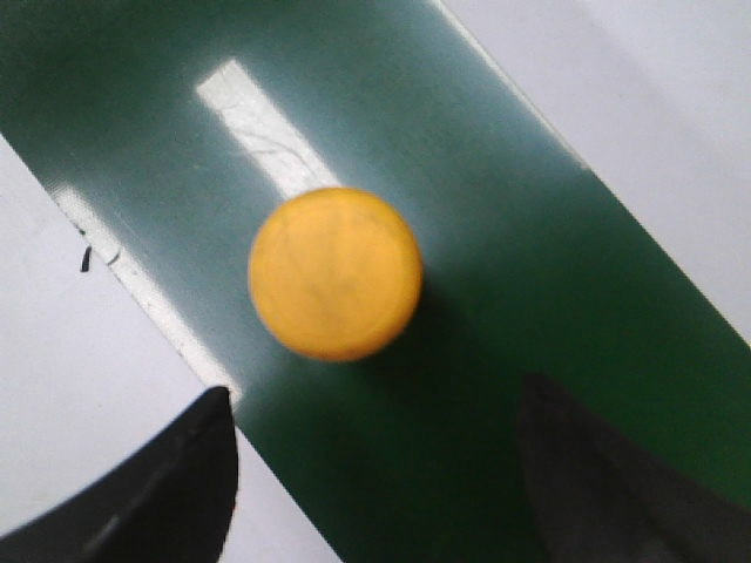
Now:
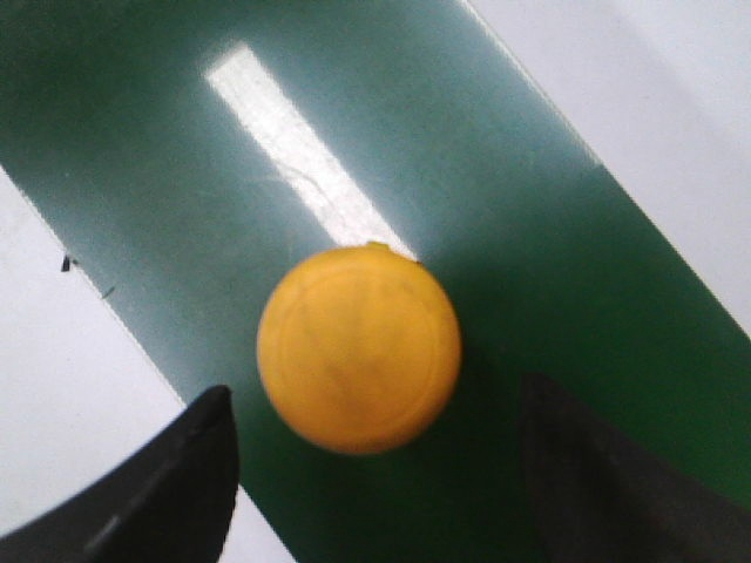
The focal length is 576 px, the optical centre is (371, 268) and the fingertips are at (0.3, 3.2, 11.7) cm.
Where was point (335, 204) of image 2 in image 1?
[316, 174]
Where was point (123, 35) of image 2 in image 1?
[120, 28]
